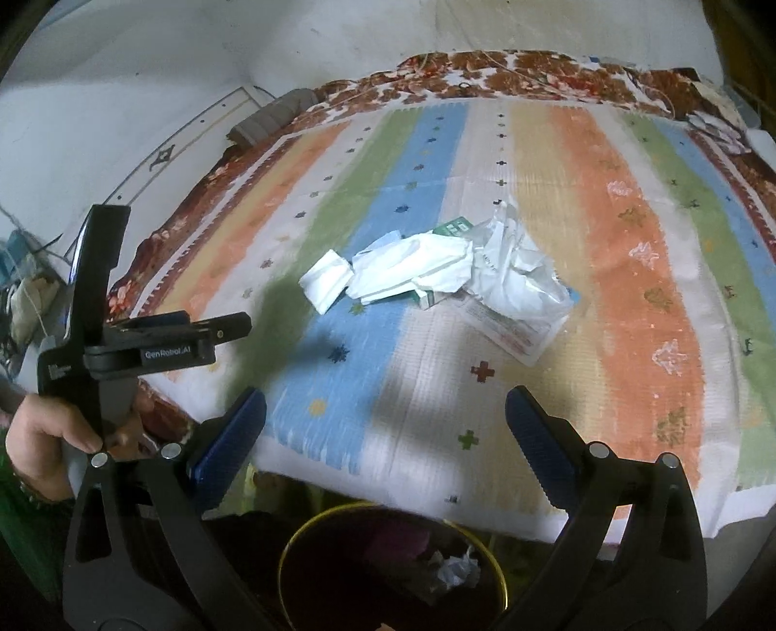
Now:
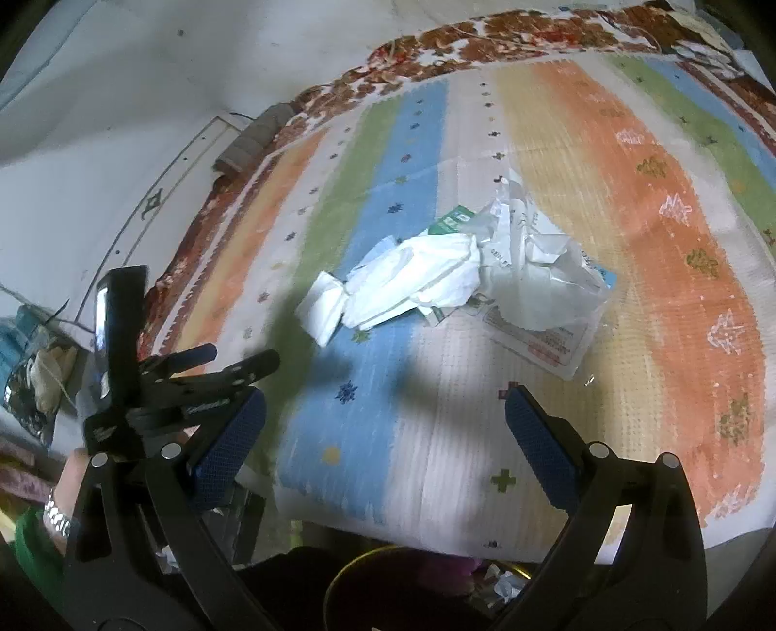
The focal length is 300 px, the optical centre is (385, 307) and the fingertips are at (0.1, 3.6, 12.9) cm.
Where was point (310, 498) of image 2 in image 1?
[288, 447]
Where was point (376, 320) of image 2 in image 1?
[377, 295]
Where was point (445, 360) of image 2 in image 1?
[430, 338]
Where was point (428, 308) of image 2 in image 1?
[424, 292]
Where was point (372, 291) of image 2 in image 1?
[378, 271]
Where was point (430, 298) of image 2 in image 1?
[428, 283]
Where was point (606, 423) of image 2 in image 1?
[556, 405]
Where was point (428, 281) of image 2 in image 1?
[428, 270]
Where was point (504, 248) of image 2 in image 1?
[493, 255]
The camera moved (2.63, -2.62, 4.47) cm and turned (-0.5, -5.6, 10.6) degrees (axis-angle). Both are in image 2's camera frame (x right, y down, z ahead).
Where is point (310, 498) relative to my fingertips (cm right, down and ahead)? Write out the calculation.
Same point in image 1: (288, 447)
Lens distortion: too large to triangulate
Estimated depth ≈ 22.7 cm
Right of the camera ≈ -6.9 cm
Down from the camera ≈ 17.6 cm
From the fingertips = (right, down, depth) - fingertips = (-6.9, 17.6, 22.7) - (0.1, 3.6, 12.9) = (-7.0, 14.0, 9.8) cm
Is that point where the fingertips would close? no
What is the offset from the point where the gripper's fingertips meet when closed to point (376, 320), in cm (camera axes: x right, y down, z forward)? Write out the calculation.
Same point in image 1: (377, 295)
Lens distortion: small
Without the rotation = (377, 295) rotated by (0.5, 5.6, -10.6) degrees = (404, 291)
Disparity in y = 291 - 320 = -29 px
Pixels from centre = 291 - 307 = -16 px
Depth = (focal length × move down - pixels from centre × move ahead) / disparity = (300 × (-2.62) - (-16) × 4.47) / (-29) = (-786 - (-71.52)) / (-29) = -714.48 / (-29) = 24.6 cm
Right of the camera = (x - centre x) × depth / focal length = (376 - 385) × 24.6 / 300 = -0.7 cm
Down from the camera = (y - centre y) × depth / focal length = (320 - 307) × 24.6 / 300 = 1.1 cm
From the fingertips = (right, down, depth) - fingertips = (-0.7, 1.1, 24.6) - (0.1, 3.6, 12.9) = (-0.8, -2.5, 11.7) cm
Is that point where the fingertips would close? no
